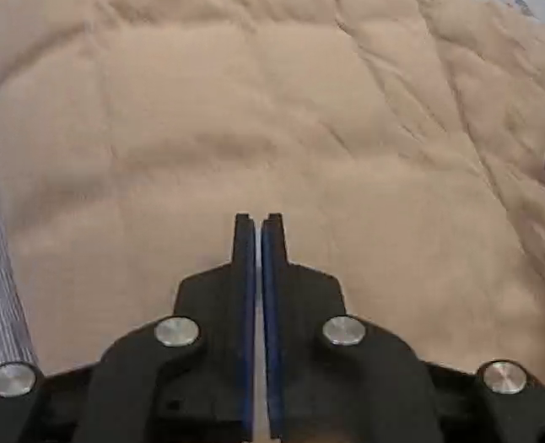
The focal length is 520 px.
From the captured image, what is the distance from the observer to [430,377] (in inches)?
2.86

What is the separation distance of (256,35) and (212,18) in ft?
0.054

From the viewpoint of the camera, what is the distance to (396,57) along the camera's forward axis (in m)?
0.187

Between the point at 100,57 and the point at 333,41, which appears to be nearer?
the point at 100,57

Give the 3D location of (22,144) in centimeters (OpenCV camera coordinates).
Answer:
(-7.9, -2.1, 14.9)

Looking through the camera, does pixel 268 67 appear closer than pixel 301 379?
No

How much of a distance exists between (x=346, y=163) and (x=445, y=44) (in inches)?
3.25

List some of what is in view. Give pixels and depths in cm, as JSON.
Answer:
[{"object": "tan quilted garment", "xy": [250, 92], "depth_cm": 16.0}]

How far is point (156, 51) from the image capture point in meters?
0.157

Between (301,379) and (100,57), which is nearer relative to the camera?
(301,379)

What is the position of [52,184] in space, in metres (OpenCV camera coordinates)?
(-0.065, -0.009, 0.144)

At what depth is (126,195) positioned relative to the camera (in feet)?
0.464

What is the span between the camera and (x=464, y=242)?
16.7cm

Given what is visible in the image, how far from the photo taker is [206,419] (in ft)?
0.236

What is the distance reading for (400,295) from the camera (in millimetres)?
151

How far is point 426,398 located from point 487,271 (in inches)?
4.38

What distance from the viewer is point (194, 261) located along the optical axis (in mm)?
136

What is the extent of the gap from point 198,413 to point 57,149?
0.103 m
